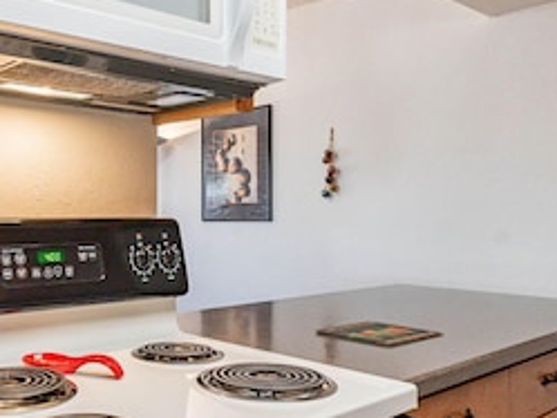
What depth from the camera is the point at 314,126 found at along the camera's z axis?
4.06 metres

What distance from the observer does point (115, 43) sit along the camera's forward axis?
3.24 ft

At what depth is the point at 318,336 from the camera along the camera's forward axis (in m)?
1.61

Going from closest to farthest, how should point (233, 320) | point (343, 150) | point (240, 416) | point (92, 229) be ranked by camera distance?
point (240, 416)
point (92, 229)
point (233, 320)
point (343, 150)

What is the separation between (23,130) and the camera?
1.29m

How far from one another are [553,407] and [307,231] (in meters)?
2.34

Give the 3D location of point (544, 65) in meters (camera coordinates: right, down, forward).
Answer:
(1.14, -0.65, 3.37)

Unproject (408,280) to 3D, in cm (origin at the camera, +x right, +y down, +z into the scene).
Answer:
(64, 38, 372)

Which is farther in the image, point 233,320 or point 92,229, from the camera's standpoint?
point 233,320

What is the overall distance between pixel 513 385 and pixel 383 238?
2.18 m

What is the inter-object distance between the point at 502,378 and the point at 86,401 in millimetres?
981

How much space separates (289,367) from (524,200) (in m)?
2.45

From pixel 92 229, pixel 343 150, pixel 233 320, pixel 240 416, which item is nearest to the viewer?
pixel 240 416

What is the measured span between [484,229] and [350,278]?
30.4 inches

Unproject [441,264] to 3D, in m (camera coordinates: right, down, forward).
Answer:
(0.78, 0.29, 3.61)

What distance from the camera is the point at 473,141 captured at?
3543 mm

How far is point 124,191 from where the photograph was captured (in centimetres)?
152

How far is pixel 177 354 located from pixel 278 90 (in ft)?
10.1

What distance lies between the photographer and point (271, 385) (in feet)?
3.56

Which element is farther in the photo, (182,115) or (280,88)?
(280,88)

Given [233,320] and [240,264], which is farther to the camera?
[240,264]

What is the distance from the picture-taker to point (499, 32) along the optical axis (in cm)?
348

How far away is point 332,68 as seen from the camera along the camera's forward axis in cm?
398
